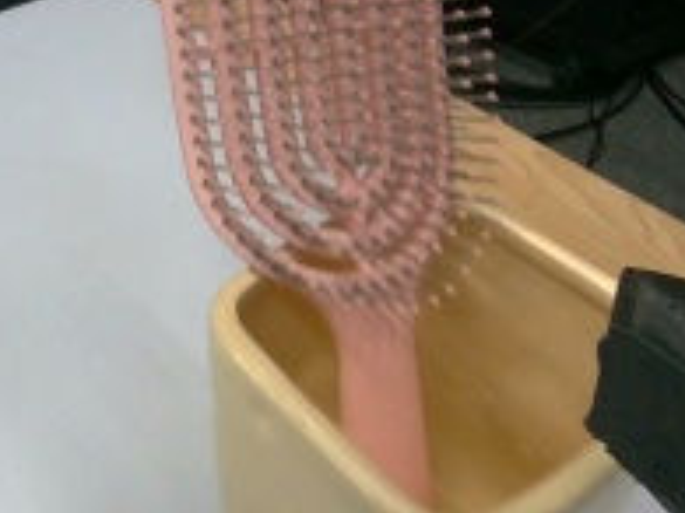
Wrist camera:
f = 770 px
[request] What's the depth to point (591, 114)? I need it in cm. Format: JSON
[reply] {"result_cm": 167.3}
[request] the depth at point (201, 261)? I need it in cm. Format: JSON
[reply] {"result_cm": 33.8}
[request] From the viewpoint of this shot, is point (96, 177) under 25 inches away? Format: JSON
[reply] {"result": true}
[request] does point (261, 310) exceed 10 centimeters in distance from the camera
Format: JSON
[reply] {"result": true}
